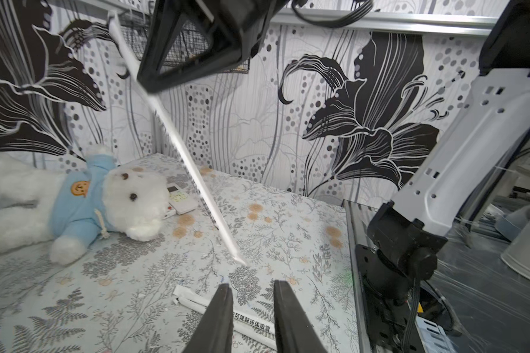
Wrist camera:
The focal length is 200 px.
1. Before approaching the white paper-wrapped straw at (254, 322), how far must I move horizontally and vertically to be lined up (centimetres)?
0.5 centimetres right / 21.8 centimetres down
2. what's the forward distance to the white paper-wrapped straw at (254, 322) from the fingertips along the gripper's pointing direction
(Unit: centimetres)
Roughly 10.6 centimetres
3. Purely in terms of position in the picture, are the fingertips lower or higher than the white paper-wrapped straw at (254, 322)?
Higher
